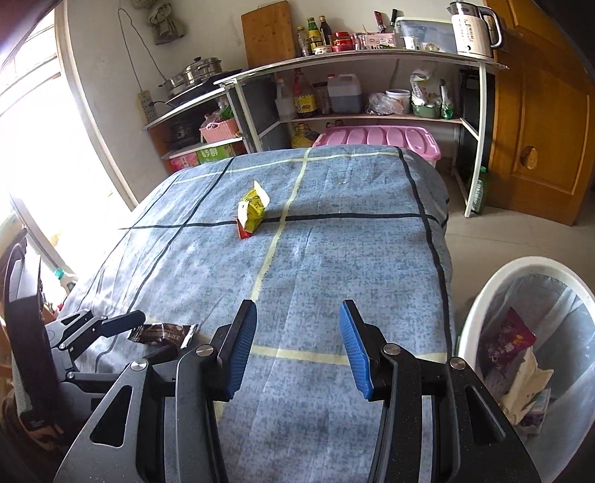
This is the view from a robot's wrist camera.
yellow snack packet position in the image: (253,211)
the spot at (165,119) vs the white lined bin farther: The spot at (165,119).
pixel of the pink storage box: (379,139)
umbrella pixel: Not visible.
